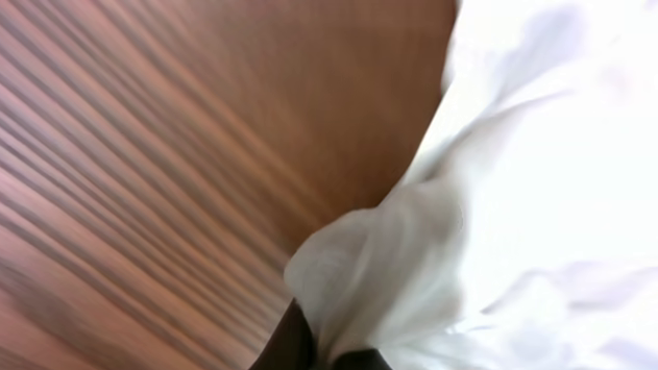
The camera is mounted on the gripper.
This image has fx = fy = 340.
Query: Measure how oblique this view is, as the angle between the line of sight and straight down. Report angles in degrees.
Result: 22°
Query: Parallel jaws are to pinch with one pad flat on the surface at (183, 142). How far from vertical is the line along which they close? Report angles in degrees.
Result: 0°
